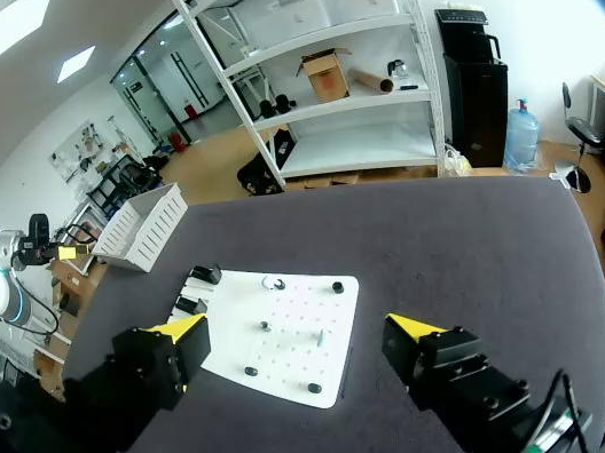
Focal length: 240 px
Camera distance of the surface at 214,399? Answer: 23.7 centimetres
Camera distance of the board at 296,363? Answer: 23.8 centimetres
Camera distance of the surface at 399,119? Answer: 158.3 centimetres
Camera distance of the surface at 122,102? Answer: 320.5 centimetres
